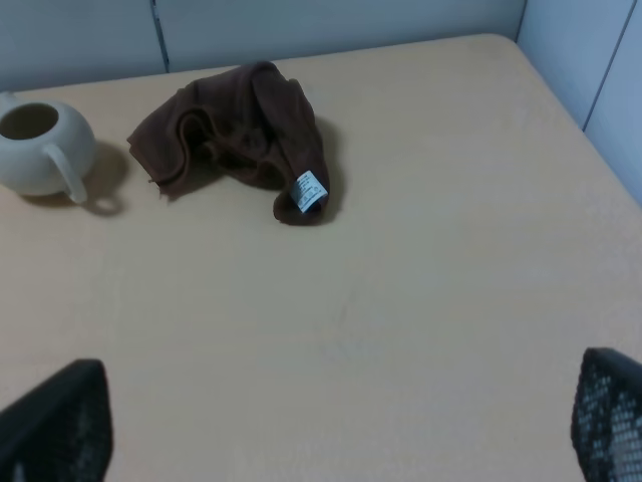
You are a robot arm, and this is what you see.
cloth (x, y): x=236, y=136
further back: the surface at x=90, y=379 or the surface at x=536, y=79: the surface at x=536, y=79
camera depth of the surface at x=141, y=433: 4 inches
